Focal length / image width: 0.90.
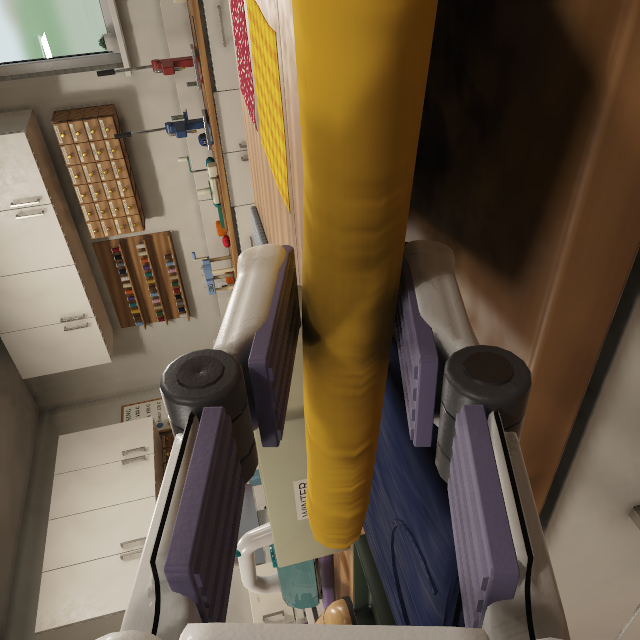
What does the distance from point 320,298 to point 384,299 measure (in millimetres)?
13

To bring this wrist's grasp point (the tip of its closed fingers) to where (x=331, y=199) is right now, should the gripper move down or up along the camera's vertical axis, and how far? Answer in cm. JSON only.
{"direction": "up", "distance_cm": 2.1}

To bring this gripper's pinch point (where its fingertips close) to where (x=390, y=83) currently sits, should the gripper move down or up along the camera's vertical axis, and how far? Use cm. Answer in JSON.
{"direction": "up", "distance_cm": 3.4}

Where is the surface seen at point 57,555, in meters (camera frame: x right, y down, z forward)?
(-1.411, 1.266, 3.130)

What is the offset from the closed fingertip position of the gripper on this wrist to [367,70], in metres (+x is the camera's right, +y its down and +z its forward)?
(0.001, -0.035, -0.054)

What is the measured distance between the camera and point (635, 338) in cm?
24.6

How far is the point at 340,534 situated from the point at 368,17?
0.596 ft

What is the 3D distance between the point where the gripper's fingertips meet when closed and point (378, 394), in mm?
24

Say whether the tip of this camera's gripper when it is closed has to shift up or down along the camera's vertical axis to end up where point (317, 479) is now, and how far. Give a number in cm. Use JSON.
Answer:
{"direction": "down", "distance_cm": 5.0}

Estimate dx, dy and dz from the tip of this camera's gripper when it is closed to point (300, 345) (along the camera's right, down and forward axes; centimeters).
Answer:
(-2.8, 2.9, 52.6)

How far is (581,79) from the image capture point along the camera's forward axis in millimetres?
160

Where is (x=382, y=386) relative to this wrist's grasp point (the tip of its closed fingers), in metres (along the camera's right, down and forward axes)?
(0.010, 0.017, 0.013)

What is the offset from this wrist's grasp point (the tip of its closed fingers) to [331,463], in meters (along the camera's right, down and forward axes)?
(-0.003, 0.041, 0.031)

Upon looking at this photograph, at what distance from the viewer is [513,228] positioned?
21.1cm

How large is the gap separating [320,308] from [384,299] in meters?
0.01

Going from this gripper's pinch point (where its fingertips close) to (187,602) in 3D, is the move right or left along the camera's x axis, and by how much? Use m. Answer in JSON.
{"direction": "left", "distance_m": 0.024}

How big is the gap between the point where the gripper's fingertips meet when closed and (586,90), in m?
0.09

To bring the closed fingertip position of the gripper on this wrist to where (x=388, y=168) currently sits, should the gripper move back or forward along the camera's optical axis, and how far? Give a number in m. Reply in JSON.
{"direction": "back", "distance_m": 0.041}

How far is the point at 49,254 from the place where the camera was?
3246 mm

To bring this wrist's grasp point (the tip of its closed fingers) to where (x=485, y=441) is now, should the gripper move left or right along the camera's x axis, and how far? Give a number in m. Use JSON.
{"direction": "right", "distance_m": 0.019}
